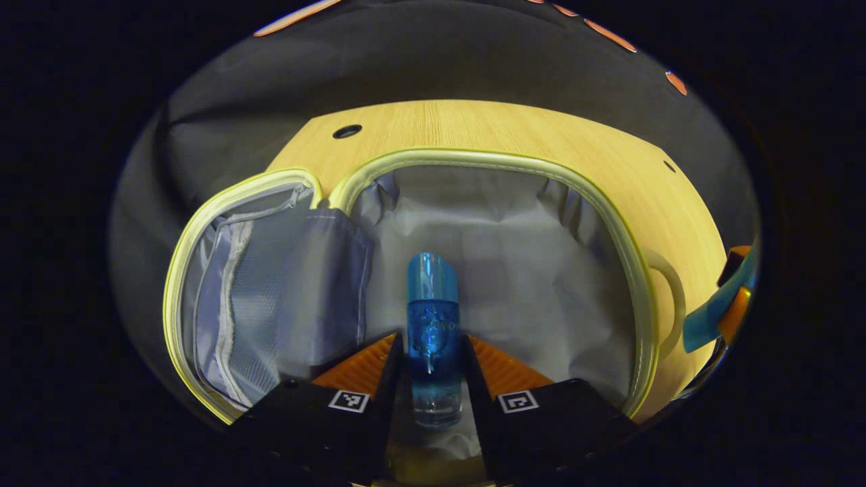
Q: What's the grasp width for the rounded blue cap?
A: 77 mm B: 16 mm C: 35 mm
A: C
